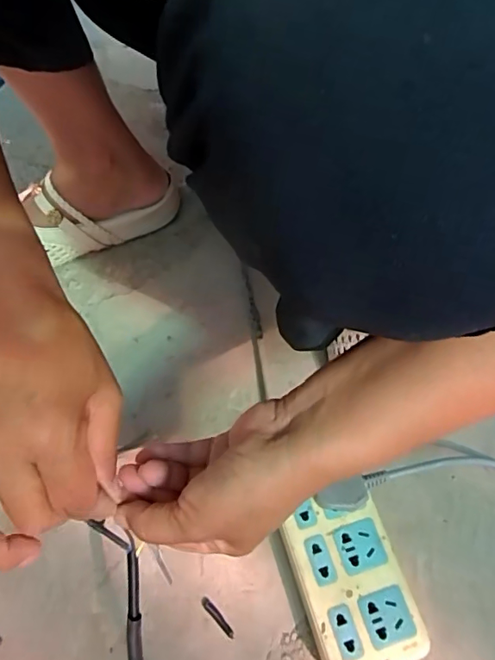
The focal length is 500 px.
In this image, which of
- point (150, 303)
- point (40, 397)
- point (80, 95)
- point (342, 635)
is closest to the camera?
point (40, 397)

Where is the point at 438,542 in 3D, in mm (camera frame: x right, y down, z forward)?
(162, 180, 421)

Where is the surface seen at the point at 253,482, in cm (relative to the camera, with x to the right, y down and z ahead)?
(0.3, 7.3, 23.8)

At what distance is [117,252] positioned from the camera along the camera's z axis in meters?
0.569

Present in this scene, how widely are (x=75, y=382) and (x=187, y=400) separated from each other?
23.7cm

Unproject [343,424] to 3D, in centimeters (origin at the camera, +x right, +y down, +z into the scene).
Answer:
(4.7, 4.6, 24.1)

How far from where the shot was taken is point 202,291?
0.532 meters

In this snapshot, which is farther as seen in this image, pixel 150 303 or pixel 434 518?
pixel 150 303

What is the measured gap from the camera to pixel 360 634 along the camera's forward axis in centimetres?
35.8

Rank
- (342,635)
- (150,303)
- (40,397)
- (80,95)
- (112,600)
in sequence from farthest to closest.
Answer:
1. (150,303)
2. (80,95)
3. (112,600)
4. (342,635)
5. (40,397)

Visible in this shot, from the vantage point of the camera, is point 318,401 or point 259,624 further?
point 259,624

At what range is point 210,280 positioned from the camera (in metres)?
0.539

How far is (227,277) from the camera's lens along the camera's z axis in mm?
535

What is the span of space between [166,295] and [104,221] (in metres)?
0.103

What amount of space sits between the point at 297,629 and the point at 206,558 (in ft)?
0.291

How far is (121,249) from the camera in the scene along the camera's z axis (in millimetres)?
572

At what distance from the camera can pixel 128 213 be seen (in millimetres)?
537

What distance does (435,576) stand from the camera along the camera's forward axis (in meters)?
0.408

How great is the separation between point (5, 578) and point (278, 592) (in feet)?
0.726

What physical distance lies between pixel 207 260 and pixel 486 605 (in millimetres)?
412

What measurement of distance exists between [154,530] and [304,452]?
93 mm

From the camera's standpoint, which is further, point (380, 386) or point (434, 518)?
point (434, 518)

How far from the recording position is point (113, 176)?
1.640 ft
